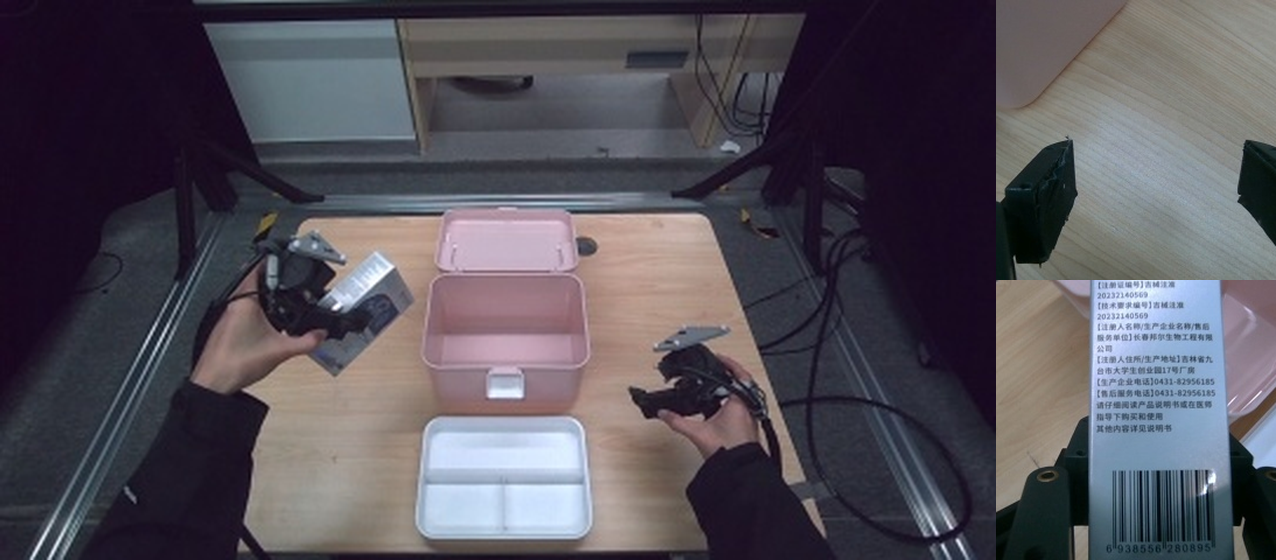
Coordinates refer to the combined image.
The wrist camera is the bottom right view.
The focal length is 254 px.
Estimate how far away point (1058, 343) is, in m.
0.37
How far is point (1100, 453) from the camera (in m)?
0.07
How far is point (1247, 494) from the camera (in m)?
0.07
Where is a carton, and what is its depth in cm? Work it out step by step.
Location: (1158, 385)
Edge pixels: (1088, 419), (1226, 419)
Span in pixels = 1226 − 1088 = 138 px
Physical span ≈ 3.9 cm
Distance from the camera = focal length × physical span ÷ span in pixels = 254 × 3.9 ÷ 138 = 7.2 cm
